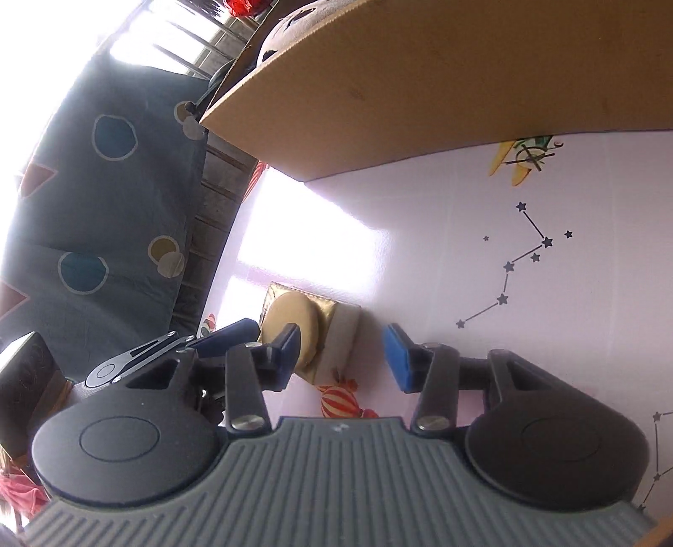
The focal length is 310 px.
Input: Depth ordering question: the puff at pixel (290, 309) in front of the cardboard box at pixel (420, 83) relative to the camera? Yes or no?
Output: No.
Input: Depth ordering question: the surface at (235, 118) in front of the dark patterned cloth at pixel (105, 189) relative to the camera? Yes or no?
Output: Yes.
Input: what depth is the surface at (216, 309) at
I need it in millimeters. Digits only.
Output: 368
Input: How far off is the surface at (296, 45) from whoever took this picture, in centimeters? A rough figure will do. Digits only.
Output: 14
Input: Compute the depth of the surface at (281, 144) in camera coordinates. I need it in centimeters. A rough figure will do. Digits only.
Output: 24
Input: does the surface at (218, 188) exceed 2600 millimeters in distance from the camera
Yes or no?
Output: No.
